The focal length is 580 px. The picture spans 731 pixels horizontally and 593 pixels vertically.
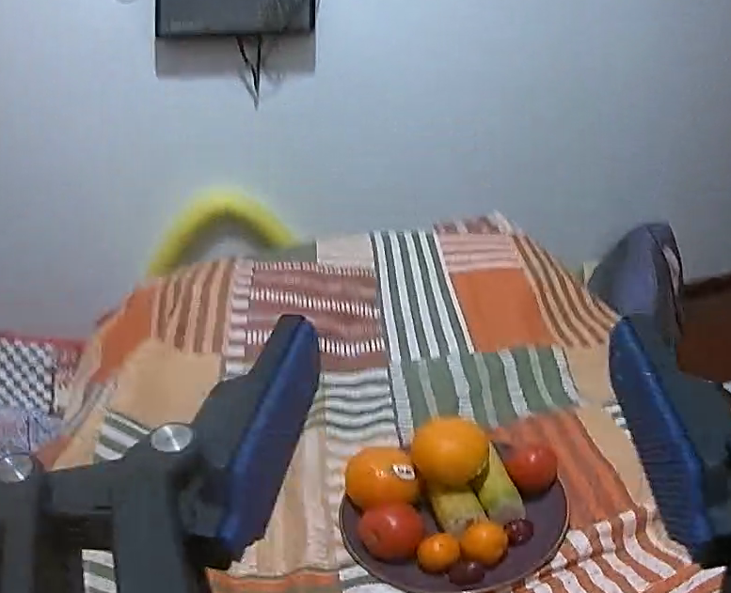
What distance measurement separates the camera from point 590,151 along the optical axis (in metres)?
1.64

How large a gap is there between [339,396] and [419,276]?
254 millimetres

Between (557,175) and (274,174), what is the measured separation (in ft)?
2.75

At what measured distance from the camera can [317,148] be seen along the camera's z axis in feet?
4.87

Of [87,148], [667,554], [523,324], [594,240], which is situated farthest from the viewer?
[594,240]

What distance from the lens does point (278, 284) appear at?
0.78 meters

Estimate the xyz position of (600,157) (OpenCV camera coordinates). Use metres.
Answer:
(0.729, -0.422, 1.653)

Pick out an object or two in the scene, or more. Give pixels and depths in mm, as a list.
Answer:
- bed [429, 286]: 826 mm

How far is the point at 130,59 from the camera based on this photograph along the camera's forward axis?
1294mm

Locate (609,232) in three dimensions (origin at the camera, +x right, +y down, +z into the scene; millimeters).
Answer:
(797, -195, 1773)

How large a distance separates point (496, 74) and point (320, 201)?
600 millimetres

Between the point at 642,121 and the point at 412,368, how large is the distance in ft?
4.57

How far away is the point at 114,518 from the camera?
0.265 feet

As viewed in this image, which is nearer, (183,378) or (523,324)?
(183,378)

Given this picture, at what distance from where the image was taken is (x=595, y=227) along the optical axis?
69.04 inches

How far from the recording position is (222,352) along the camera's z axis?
2.245 ft

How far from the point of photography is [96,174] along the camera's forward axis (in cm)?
140.0

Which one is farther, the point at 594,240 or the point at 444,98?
the point at 594,240
